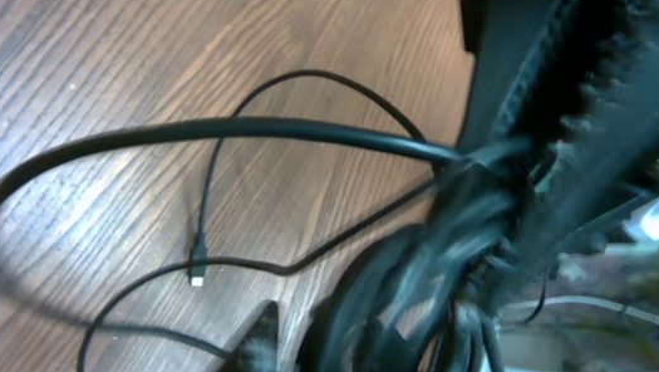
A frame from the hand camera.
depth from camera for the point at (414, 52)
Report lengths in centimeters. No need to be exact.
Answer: 52 cm.
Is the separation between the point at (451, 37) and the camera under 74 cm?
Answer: Yes.
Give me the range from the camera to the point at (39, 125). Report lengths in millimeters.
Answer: 277 mm.
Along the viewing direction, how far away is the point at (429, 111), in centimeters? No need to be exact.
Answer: 52 cm.
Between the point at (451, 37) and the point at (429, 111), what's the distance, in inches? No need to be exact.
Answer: 5 in.
